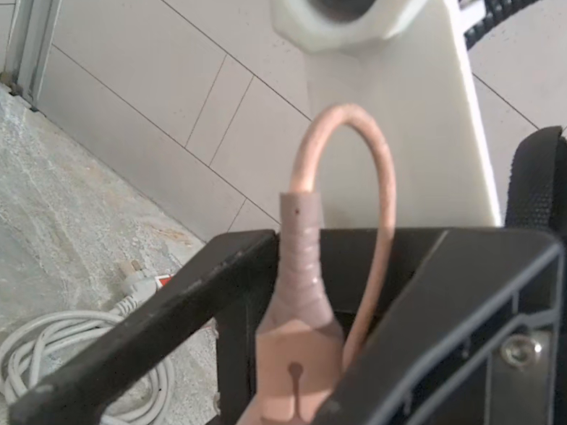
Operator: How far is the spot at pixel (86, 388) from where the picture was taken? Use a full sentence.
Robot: In camera coordinates, the spot at pixel (86, 388) has a depth of 8.3 cm.
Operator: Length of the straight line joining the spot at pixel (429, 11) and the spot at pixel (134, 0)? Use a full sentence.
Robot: Measured point to point, the spot at pixel (429, 11) and the spot at pixel (134, 0) are 56.0 cm apart.
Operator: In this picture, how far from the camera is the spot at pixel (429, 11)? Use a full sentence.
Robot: The range from the camera to the spot at pixel (429, 11) is 11.5 cm.
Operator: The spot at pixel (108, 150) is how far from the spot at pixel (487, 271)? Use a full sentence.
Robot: Measured point to point, the spot at pixel (487, 271) and the spot at pixel (108, 150) are 65.9 cm apart.
